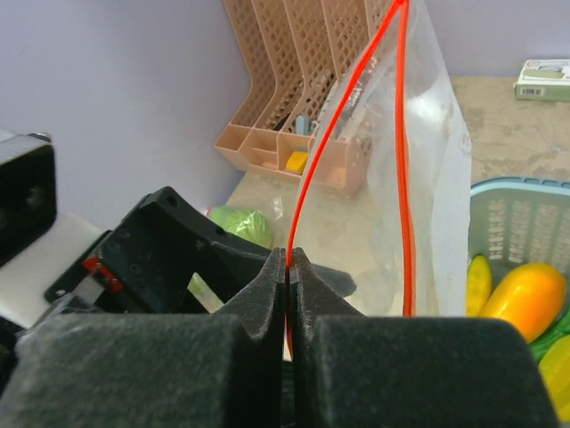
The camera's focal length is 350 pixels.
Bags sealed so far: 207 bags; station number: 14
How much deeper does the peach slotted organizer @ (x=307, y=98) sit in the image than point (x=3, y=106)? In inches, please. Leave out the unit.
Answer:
8.8
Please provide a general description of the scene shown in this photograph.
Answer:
A translucent plastic bag with a red-orange edge hangs in front of the camera, close to dark gripper parts and another black mechanical arm. Behind it are a peach slotted organizer, a small white-and-green box and a pale-blue basket holding yellow, orange and green produce-like items.
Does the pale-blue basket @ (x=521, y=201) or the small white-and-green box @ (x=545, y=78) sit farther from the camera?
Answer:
small white-and-green box
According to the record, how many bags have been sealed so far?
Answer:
A total of 207 bags have been sealed so far.
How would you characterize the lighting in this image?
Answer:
Bright and fairly even.
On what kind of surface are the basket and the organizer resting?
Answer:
They are resting on a light beige surface.
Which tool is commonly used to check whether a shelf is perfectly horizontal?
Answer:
A spirit level.
